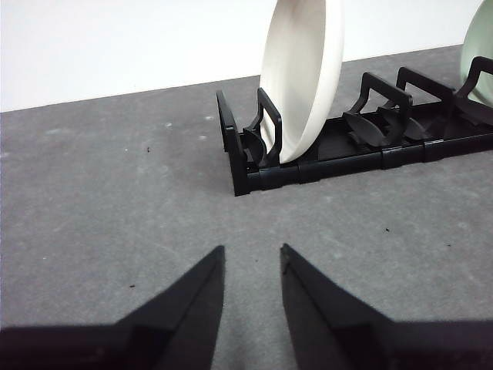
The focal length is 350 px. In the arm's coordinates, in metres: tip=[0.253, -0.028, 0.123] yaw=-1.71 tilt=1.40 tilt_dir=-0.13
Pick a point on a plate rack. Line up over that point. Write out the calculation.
Plate rack: pixel (323, 165)
Where the gripper would land: below the image
Offset right in the image: about 0.069 m
Offset up in the image: about 0.229 m
Image right, in the arm's axes = (cos(yaw), sin(yaw)) = (cos(-1.71), sin(-1.71)) = (-0.139, -0.990)
Image up, in the arm's axes = (-sin(yaw), cos(yaw)) = (0.990, -0.139)
Move = offset right * image right + offset up * image up = 0.069 * (-0.139, -0.990) + 0.229 * (0.990, -0.139) = (0.217, -0.100) m
Goal = tip + move = (0.253, -0.028) + (0.217, -0.100) = (0.470, -0.128) m
Length of the move = sqrt(0.217^2 + (-0.100)^2) = 0.239 m
Already lined up (within 0.02 m)? 0.239 >= 0.02, so no
